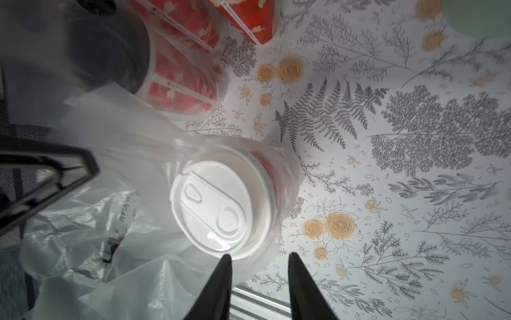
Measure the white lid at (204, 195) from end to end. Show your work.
Actual size ≈ 6.8 cm
Endpoints: (185, 168), (241, 246)
Size in the image = √((241 − 185)² + (246 − 168)²) = 96 px
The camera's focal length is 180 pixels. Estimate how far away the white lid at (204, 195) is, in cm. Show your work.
Distance from the camera = focal length × actual size ÷ size in the image = 180 × 6.8 ÷ 96 = 12.8 cm
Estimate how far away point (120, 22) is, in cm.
14.8
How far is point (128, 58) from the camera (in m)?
0.159
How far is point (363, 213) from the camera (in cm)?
26.4
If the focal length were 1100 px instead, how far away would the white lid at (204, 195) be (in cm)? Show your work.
Distance from the camera = focal length × actual size ÷ size in the image = 1100 × 6.8 ÷ 96 = 77.9 cm
